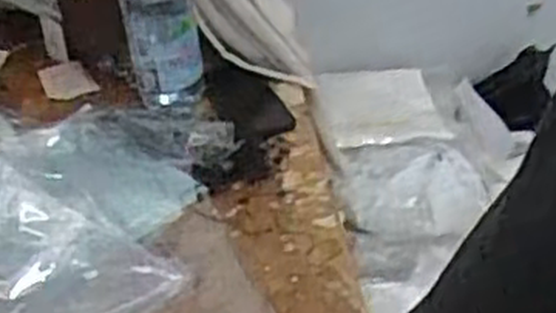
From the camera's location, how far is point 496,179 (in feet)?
4.826

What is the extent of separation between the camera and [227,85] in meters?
1.127

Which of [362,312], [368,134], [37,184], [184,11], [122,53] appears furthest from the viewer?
[368,134]

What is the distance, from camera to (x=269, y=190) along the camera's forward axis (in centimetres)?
97.4

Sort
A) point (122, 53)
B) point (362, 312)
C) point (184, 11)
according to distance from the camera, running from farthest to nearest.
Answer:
point (122, 53) → point (184, 11) → point (362, 312)

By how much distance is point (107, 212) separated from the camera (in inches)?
36.88

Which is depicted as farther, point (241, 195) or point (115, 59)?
point (115, 59)

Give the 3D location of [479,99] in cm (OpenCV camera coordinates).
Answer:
(34.1, -9.9, 157.7)

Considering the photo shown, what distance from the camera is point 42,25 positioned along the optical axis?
3.947 ft

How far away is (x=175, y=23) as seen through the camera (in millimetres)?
1044

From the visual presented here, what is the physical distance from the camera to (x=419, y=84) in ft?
5.479

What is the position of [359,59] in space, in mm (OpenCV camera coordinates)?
(152, -184, 1715)

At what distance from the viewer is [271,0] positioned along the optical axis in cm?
123.8

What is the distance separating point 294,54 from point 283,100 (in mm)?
79

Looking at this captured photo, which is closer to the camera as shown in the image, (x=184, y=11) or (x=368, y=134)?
(x=184, y=11)

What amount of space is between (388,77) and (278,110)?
0.533 meters

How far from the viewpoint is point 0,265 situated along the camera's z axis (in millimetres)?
863

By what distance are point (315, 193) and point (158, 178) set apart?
17.0cm

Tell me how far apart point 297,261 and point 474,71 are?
3.093 feet

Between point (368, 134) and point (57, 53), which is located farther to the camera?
point (368, 134)

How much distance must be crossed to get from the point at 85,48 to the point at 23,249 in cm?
37.3

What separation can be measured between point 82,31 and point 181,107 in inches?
6.67

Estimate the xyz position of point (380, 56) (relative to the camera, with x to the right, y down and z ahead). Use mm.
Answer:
(192, -190, 1720)
